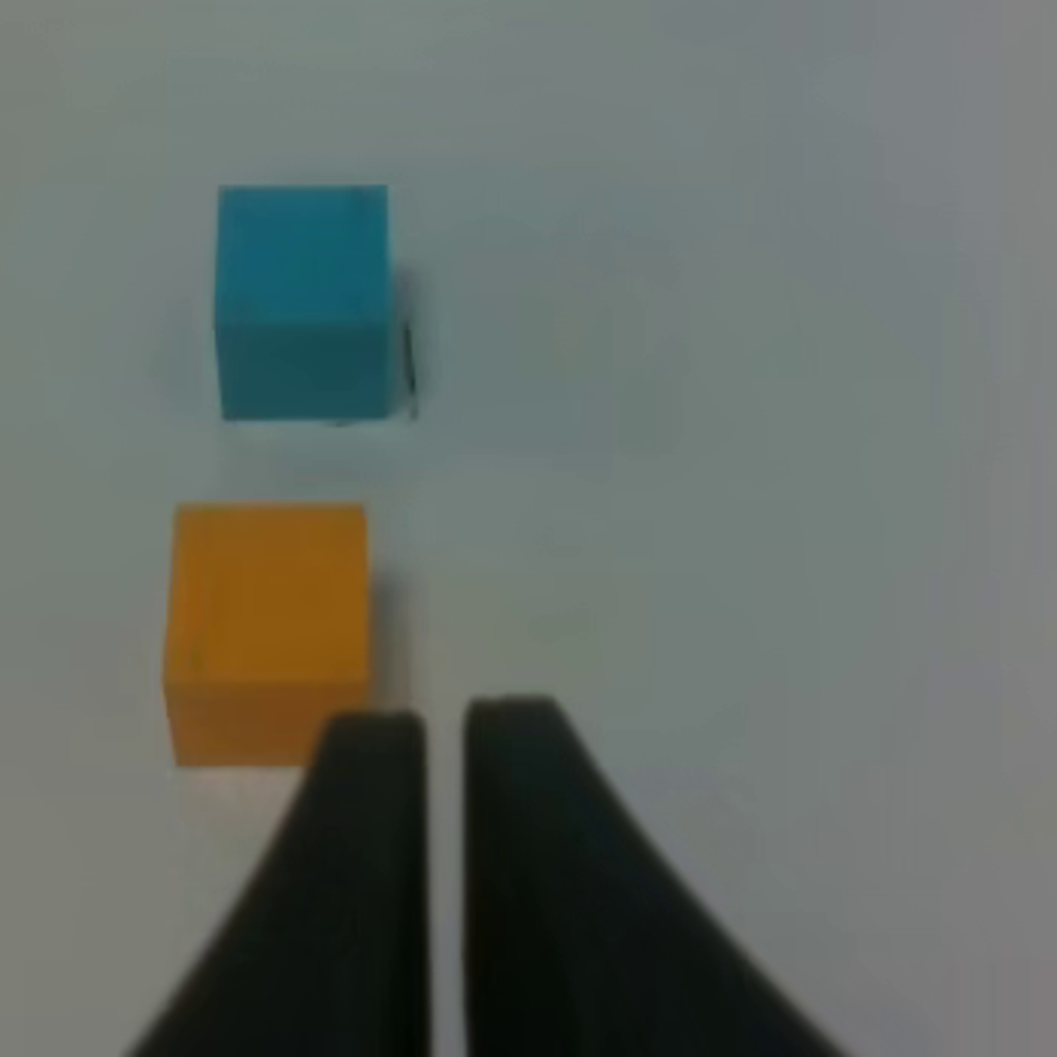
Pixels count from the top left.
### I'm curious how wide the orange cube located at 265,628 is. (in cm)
Approximately 4.0 cm

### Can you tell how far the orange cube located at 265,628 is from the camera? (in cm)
Approximately 36.6 cm

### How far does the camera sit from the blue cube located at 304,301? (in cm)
Approximately 41.7 cm

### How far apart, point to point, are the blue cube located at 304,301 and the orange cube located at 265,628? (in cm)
Approximately 8.4 cm

